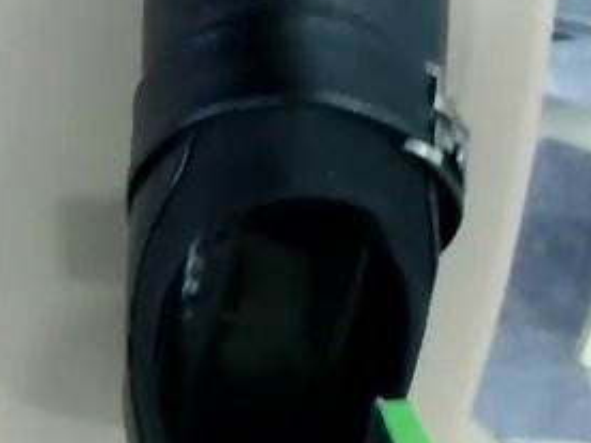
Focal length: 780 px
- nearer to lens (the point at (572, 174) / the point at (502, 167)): The point at (502, 167).
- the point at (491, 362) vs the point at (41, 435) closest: The point at (41, 435).
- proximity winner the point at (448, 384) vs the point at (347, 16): The point at (347, 16).
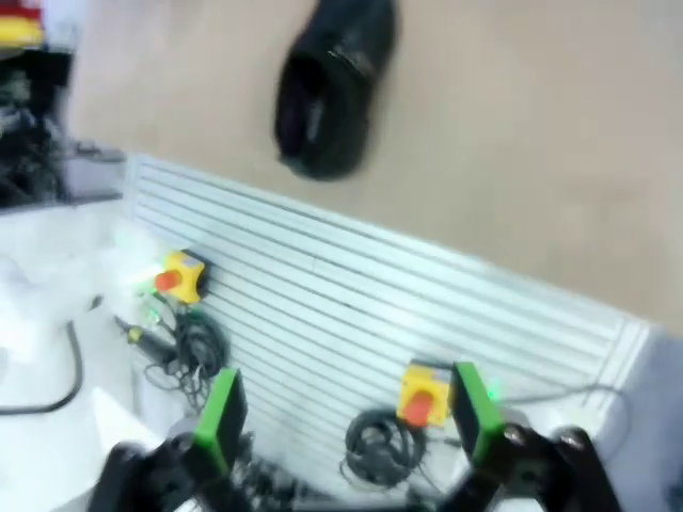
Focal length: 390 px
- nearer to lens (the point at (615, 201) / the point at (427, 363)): The point at (615, 201).
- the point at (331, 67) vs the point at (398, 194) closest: The point at (331, 67).
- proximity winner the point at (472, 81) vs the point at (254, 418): The point at (472, 81).
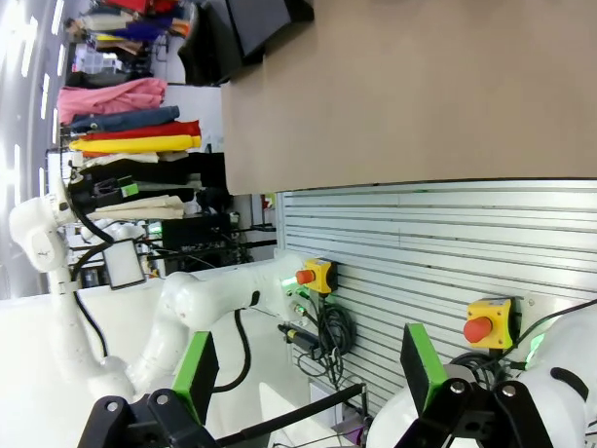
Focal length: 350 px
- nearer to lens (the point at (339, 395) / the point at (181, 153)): The point at (339, 395).
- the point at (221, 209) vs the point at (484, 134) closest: The point at (484, 134).
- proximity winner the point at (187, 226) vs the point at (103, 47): The point at (187, 226).
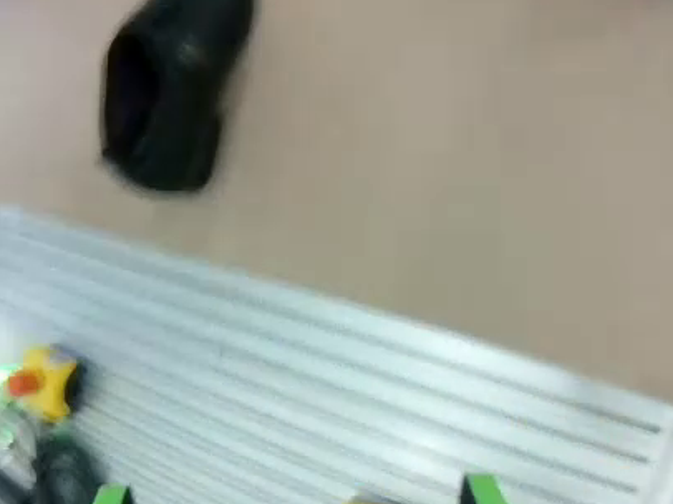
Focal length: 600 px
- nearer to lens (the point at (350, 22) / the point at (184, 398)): The point at (350, 22).
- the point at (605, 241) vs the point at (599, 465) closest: The point at (605, 241).
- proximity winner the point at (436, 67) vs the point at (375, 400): The point at (436, 67).
